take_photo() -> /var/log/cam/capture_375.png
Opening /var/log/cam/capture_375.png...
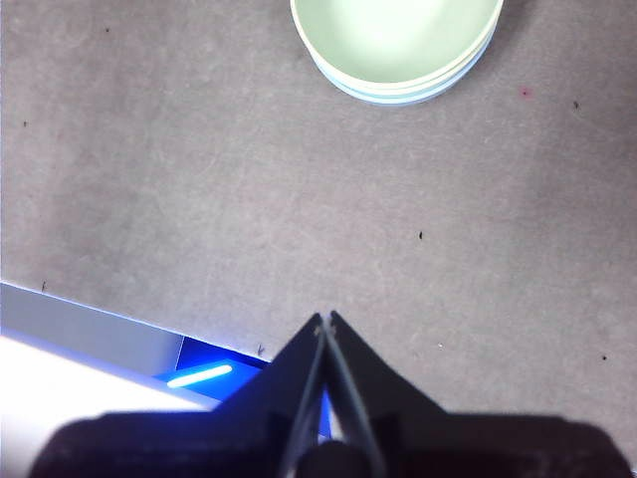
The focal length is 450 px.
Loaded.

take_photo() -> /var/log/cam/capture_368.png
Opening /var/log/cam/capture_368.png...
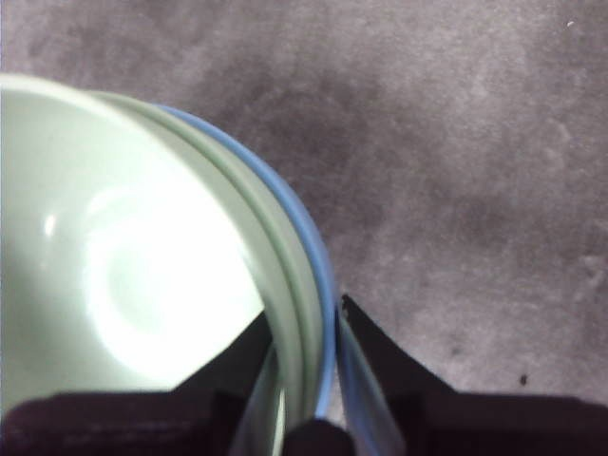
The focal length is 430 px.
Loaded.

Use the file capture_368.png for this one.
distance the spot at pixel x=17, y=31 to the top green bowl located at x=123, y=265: 17.2 centimetres
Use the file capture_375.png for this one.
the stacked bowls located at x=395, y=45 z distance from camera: 35.9 centimetres
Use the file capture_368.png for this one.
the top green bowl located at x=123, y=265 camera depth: 16.0 centimetres
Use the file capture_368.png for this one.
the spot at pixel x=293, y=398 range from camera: 9.9 centimetres
